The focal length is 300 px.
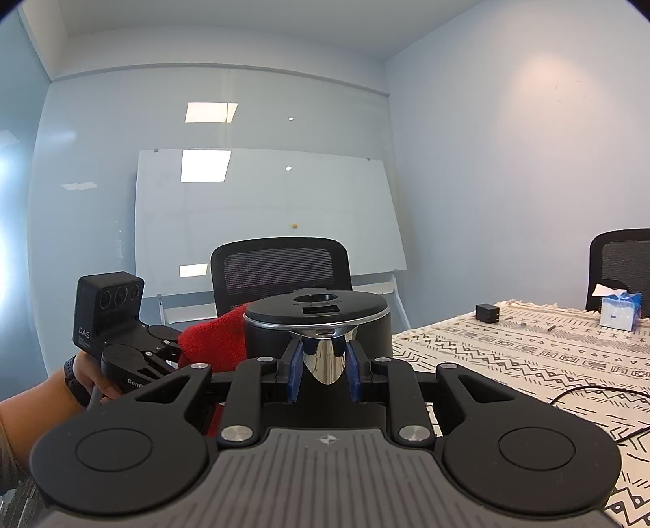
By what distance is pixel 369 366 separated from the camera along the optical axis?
3.76 inches

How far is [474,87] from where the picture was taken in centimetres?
150.0

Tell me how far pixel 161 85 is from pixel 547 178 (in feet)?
8.00

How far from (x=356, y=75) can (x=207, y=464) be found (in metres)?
2.71

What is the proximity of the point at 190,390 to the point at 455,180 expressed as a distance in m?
2.04

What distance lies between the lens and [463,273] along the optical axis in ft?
5.75

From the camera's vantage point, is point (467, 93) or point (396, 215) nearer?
point (467, 93)

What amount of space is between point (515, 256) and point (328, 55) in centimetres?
211.8

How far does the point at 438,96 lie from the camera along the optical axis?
178.4 cm

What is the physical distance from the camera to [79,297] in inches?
6.49

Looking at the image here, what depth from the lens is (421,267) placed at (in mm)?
2063

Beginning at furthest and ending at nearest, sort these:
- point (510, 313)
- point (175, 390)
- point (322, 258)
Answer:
point (322, 258)
point (510, 313)
point (175, 390)

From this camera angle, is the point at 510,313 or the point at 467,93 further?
the point at 467,93

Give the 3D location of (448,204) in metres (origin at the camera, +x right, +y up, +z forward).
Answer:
(0.836, 0.486, 1.838)

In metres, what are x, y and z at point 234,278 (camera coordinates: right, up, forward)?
(-0.253, -0.006, 0.820)

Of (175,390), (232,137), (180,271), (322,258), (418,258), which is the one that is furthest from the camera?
(418,258)

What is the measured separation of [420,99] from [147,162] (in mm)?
1988

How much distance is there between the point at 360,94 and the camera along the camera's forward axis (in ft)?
7.00

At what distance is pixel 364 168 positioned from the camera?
2080mm

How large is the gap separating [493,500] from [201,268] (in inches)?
62.79

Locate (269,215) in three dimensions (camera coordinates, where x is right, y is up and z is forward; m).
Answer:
(-0.317, 0.364, 1.711)

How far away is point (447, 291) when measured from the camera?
187.1cm

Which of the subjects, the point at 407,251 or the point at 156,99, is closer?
the point at 156,99
